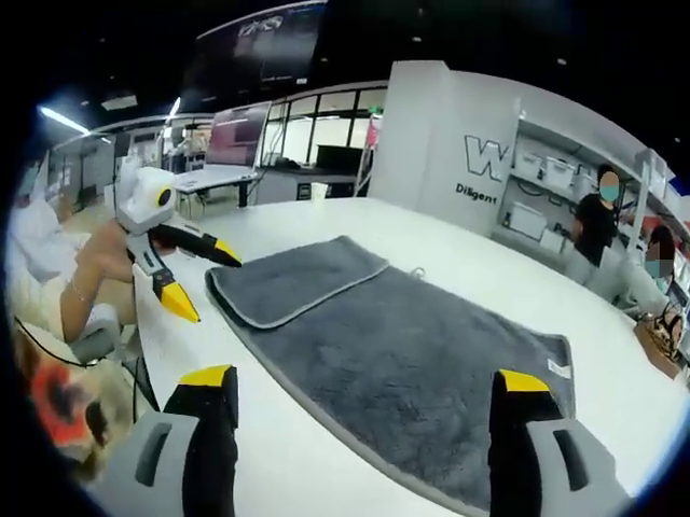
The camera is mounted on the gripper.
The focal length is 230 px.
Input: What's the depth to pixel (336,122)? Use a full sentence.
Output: Pixel (336,122) has a depth from the camera of 3675 mm.
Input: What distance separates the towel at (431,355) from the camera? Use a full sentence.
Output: The towel at (431,355) has a depth from the camera of 256 mm.
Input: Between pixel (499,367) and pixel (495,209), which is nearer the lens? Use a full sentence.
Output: Of pixel (495,209) and pixel (499,367), the lower depth value goes to pixel (499,367).
